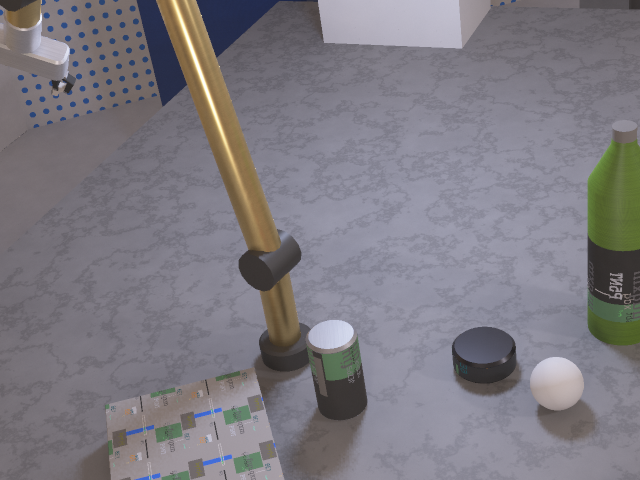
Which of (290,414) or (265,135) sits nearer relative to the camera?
(290,414)

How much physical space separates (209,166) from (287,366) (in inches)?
25.58

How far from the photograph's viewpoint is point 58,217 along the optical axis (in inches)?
76.11

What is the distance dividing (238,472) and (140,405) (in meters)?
0.195

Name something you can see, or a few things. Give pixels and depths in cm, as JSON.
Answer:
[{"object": "can", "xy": [484, 355], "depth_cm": 139.9}]

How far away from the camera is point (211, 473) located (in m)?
1.256

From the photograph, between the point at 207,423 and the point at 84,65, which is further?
the point at 84,65

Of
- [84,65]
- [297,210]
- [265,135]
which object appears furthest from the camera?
[84,65]

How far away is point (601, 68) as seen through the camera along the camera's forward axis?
2.129 meters

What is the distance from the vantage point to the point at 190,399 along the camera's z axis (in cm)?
137.3

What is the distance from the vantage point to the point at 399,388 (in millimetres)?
1420

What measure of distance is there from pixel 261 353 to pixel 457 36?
1070 millimetres

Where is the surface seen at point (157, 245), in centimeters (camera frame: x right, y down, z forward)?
(-27.7, 0.9, 180.6)

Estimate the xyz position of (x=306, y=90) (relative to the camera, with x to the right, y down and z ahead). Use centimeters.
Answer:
(-2.8, -31.5, 223.6)

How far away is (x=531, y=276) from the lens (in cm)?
158.6

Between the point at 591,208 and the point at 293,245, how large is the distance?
1.277 ft

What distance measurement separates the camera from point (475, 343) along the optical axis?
142.1 centimetres

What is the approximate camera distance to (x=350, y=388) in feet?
4.438
